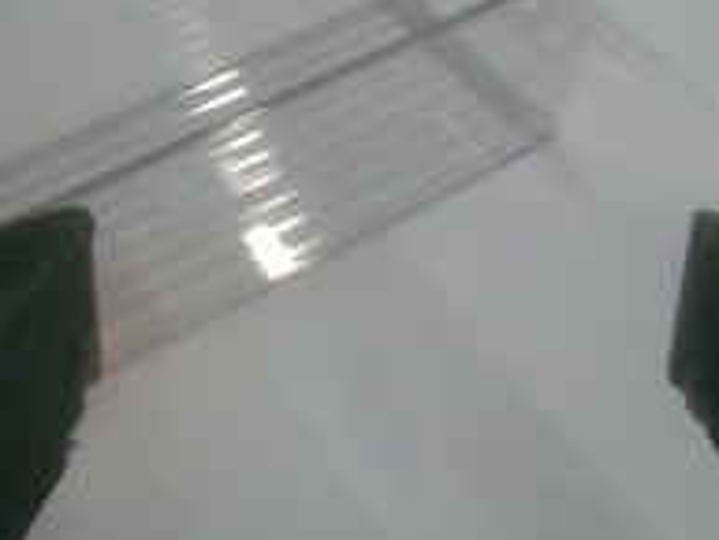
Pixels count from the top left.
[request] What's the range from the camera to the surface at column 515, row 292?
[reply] approximately 24.2 cm
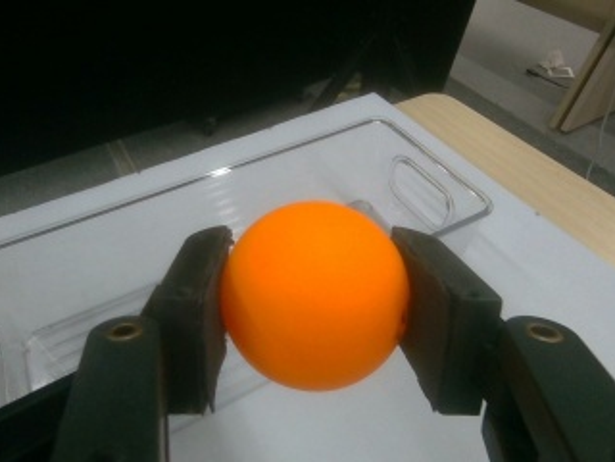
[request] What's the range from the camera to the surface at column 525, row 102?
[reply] approximately 179.5 cm
